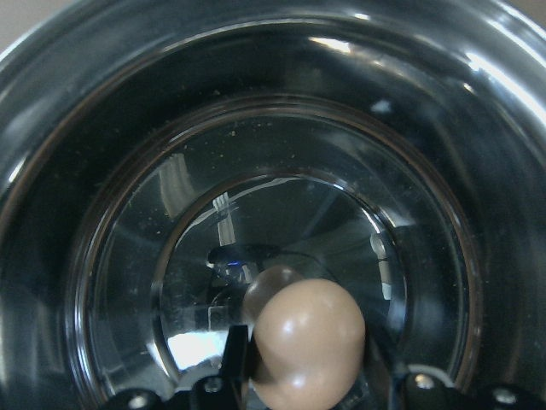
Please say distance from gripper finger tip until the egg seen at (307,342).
My estimate: 23 mm.

